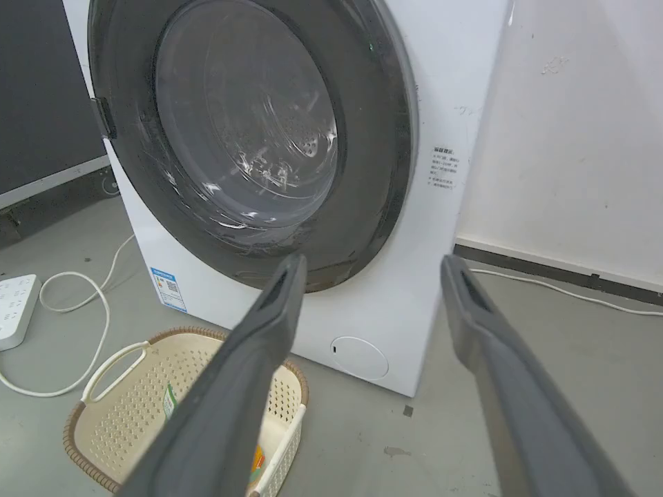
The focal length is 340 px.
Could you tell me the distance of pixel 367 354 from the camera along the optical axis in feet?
1.97

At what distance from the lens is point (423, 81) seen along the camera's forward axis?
33.5cm

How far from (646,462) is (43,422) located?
106.7 cm

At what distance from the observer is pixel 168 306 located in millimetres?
859

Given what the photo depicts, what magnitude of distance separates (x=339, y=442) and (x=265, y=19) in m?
0.64

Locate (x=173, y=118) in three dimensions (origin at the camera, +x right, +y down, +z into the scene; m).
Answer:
(-0.242, -0.201, 0.538)

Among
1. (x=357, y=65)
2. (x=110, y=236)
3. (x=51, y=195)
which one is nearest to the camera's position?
(x=357, y=65)

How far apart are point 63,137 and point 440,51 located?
4.083ft

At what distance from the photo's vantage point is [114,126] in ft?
1.74

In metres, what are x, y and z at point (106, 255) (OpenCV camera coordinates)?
(-0.661, 0.021, 1.050)

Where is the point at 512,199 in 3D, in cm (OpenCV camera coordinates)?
(48.3, -13.3, 86.0)

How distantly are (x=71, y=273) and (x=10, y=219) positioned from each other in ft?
1.06

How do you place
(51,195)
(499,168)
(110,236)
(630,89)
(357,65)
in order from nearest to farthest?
(357,65)
(630,89)
(499,168)
(110,236)
(51,195)

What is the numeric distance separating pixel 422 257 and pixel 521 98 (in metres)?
0.56

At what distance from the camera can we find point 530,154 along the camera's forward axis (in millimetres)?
787

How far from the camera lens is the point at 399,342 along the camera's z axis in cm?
55.0

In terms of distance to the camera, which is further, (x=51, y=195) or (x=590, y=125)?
(x=51, y=195)

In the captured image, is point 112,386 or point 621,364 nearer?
point 112,386

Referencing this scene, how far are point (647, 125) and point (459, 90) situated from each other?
661mm

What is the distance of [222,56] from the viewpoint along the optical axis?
465 mm

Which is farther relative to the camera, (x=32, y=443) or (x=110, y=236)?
(x=110, y=236)

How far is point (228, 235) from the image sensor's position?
0.55 meters

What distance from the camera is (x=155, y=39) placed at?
458mm
